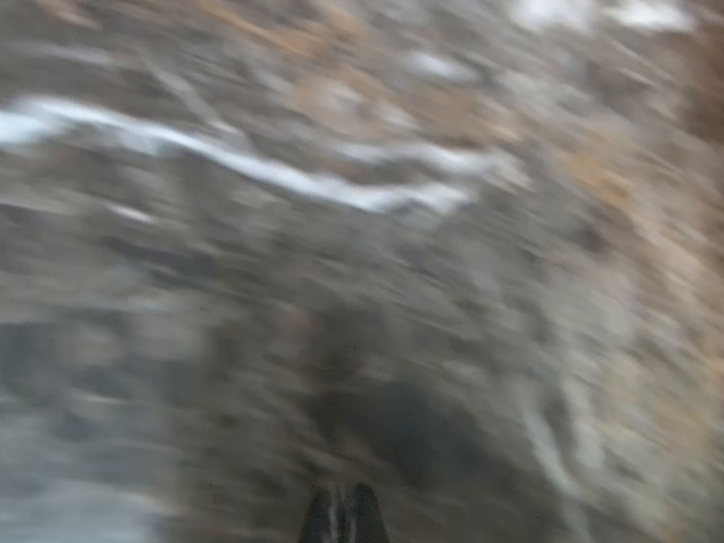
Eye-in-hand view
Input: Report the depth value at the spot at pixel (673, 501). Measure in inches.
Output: 4.8 inches
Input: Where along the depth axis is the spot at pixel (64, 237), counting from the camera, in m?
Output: 0.099 metres
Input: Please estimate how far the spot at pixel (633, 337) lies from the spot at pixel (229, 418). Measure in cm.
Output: 9.1 centimetres
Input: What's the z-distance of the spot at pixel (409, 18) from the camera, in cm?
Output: 11.2 centimetres
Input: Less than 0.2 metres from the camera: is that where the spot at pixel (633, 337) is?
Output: yes
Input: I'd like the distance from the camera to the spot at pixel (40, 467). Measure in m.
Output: 0.099 metres
